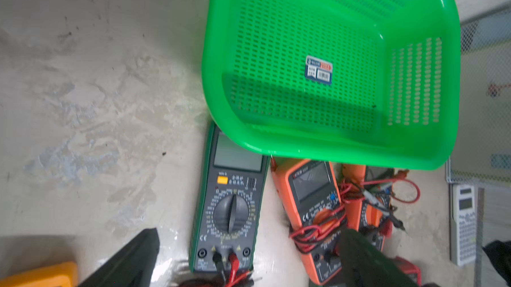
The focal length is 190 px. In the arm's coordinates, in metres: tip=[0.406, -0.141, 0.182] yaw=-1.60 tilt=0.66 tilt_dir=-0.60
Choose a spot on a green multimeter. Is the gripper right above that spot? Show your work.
Green multimeter: pixel (231, 200)
Going straight down, the gripper lands at: (204, 184)
Error right in the image ≈ 0.033 m
Error up in the image ≈ -0.020 m
Image right, in the arm's axes = (cos(yaw), sin(yaw)) = (cos(-1.60), sin(-1.60)) = (-0.029, -1.000)
Image up, in the arm's axes = (-sin(yaw), cos(yaw)) = (1.000, -0.029)
Move = error right × image right + error up × image up = 0.033 × (-0.029, -1.000) + (-0.020) × (1.000, -0.029) = (-0.021, -0.032) m
New position = tip + move = (0.406, -0.141) + (-0.021, -0.032) = (0.385, -0.173) m
Length of the move = √((-0.021)² + (-0.032)²) = 0.038 m
Lined up (within 0.02 m)? 0.038 ≥ 0.02, so no
